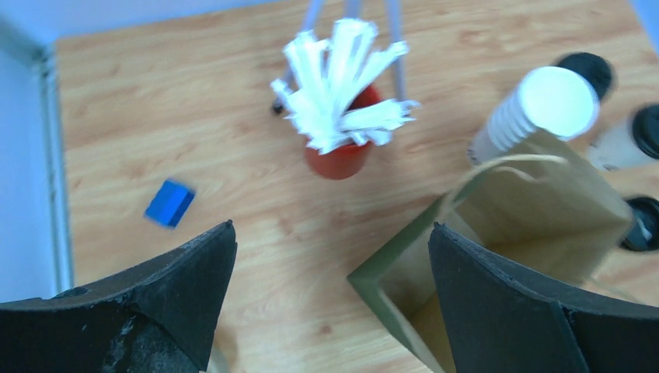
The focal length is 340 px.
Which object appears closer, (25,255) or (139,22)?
(25,255)

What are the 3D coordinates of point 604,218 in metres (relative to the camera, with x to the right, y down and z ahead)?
(0.246, 0.027, 0.304)

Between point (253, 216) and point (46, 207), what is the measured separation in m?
0.344

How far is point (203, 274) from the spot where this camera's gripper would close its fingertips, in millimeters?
59

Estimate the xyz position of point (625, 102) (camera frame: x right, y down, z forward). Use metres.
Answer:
(0.546, -0.164, 0.626)

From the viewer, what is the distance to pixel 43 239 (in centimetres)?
53.1

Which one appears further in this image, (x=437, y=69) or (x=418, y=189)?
(x=437, y=69)

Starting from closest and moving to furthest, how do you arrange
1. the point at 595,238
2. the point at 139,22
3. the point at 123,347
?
the point at 123,347 → the point at 595,238 → the point at 139,22

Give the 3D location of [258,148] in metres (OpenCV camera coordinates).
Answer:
(-0.129, -0.070, 0.562)

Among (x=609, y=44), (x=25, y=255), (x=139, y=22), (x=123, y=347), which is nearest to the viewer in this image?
(x=123, y=347)

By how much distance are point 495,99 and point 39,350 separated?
26.76 inches

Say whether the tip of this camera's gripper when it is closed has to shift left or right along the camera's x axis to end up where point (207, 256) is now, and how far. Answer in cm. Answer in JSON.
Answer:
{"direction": "left", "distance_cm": 4.2}

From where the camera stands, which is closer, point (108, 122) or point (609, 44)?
point (108, 122)

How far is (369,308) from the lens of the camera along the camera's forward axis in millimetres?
496

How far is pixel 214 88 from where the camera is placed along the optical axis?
1.911 ft

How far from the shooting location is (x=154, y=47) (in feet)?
1.949

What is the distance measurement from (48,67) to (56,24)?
77 millimetres

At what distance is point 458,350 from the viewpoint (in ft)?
0.372

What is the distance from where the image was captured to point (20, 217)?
50.6 cm

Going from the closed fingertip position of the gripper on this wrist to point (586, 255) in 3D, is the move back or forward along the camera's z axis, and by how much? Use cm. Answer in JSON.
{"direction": "forward", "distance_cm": 15.4}

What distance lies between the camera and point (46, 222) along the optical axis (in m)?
0.539

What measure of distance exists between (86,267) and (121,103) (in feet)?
0.892

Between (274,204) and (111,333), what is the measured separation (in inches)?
18.91

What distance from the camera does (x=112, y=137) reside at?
551mm

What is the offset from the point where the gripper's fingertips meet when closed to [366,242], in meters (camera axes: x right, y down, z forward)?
(0.050, 0.066, 0.387)

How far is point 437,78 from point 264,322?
1.679ft

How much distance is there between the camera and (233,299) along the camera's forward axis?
0.504 meters
